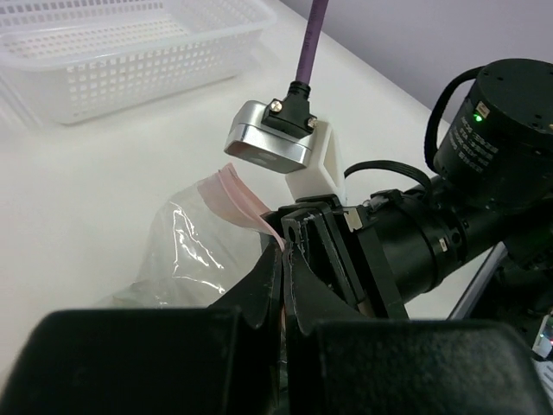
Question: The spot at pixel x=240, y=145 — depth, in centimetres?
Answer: 16.4

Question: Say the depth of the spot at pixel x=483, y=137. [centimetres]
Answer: 14.9

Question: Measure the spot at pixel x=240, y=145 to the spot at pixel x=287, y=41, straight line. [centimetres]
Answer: 57.8

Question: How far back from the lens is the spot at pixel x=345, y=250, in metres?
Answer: 0.154

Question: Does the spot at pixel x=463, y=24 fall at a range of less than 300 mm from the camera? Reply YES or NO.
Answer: NO.

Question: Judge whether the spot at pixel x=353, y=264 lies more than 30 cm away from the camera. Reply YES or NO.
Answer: NO.

